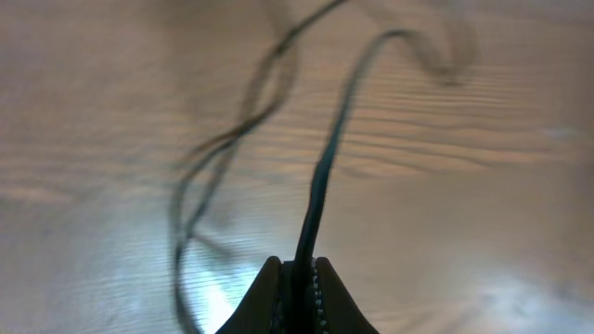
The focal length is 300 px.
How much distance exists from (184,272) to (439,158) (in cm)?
30.7

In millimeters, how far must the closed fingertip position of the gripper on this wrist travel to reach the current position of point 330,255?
241

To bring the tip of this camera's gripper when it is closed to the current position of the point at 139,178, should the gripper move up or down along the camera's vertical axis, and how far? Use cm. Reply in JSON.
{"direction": "up", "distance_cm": 2.4}

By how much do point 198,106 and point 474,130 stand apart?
12.98 inches

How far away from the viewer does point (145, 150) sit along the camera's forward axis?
10.12 inches

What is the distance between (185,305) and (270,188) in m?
0.135

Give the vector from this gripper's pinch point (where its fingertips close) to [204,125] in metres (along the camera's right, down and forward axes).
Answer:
(-0.084, -0.071, 0.176)

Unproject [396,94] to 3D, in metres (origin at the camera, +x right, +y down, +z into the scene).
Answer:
(0.108, -0.081, 0.334)

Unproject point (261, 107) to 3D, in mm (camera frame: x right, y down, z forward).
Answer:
(-36, -57, 286)

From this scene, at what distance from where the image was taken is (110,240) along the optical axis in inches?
10.02

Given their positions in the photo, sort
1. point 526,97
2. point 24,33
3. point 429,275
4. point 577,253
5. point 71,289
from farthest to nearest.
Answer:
point 577,253, point 526,97, point 429,275, point 71,289, point 24,33

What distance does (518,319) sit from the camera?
43.9 centimetres

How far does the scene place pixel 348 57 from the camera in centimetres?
31.1

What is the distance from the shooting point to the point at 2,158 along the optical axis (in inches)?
8.88

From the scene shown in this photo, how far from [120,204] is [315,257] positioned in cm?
19.1

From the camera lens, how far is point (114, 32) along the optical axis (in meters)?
0.242

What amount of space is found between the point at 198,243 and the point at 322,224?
125mm

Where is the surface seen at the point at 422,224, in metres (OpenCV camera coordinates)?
(0.149, 0.068, 0.363)

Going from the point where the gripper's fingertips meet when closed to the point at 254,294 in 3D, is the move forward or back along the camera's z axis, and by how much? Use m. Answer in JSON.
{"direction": "back", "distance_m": 0.026}

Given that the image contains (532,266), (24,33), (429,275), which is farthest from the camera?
(532,266)

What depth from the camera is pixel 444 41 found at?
35.0 cm

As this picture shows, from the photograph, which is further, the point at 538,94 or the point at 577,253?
the point at 577,253

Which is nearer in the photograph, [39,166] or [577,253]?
[39,166]

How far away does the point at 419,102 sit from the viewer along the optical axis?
1.135 ft

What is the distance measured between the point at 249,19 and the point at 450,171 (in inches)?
11.33

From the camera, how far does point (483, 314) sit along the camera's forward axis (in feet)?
1.356

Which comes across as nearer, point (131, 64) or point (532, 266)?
point (131, 64)
